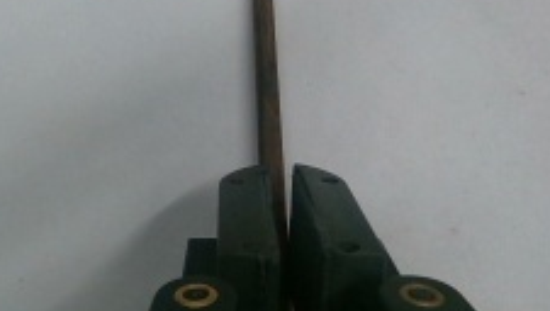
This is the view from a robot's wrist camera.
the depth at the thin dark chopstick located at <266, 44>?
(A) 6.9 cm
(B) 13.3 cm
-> (B) 13.3 cm
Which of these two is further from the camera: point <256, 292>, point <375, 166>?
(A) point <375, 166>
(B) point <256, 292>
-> (A) point <375, 166>
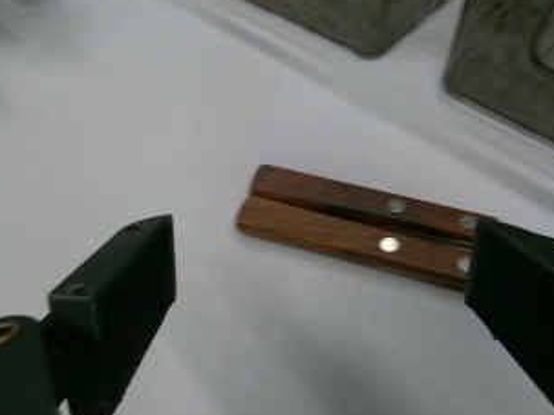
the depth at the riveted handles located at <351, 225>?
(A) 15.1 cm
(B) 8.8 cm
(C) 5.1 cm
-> (A) 15.1 cm
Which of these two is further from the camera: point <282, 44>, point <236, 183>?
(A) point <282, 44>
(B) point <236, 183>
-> (A) point <282, 44>
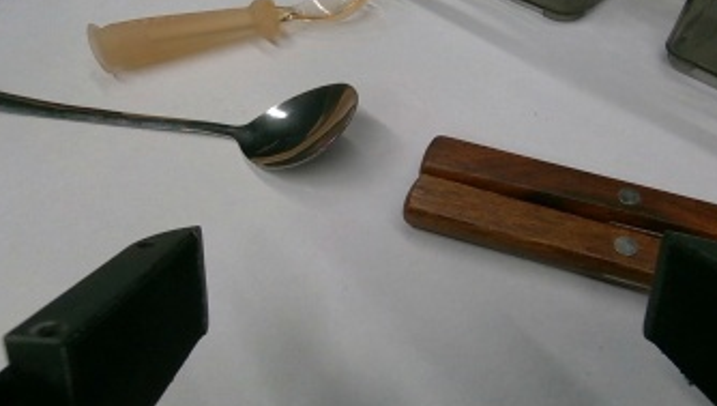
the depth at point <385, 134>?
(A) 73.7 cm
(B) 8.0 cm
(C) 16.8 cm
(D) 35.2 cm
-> (C) 16.8 cm
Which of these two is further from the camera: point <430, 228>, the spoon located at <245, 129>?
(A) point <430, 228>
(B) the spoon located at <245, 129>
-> (B) the spoon located at <245, 129>
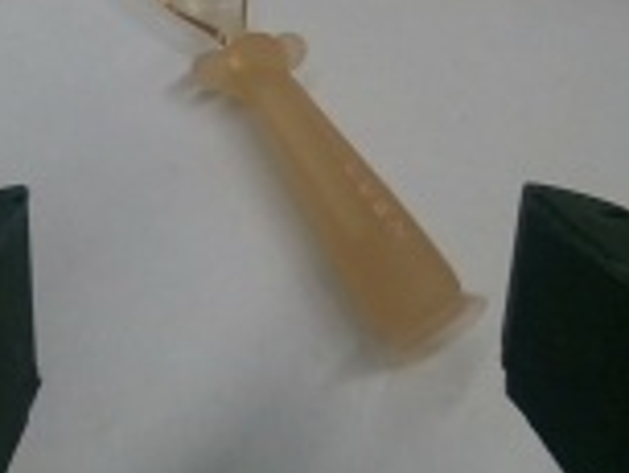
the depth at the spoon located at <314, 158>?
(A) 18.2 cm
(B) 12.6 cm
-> (A) 18.2 cm
